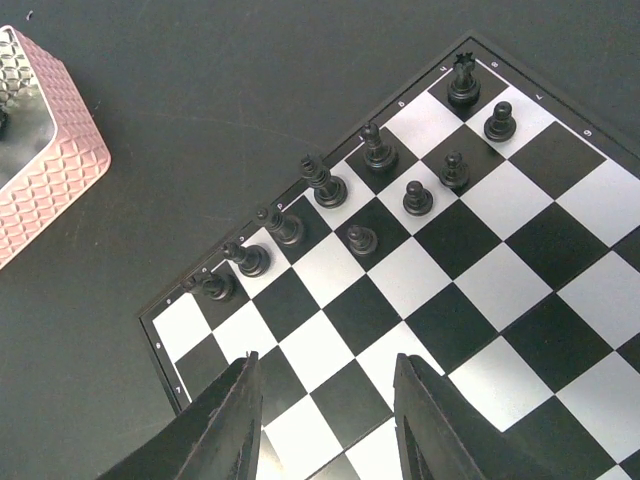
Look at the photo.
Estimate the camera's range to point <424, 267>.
It's 0.201 m away.
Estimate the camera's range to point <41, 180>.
It's 0.297 m away.
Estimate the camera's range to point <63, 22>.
It's 0.414 m away.
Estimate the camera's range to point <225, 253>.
It's 0.206 m away.
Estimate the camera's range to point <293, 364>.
It's 0.211 m away.
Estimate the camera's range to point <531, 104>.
It's 0.206 m away.
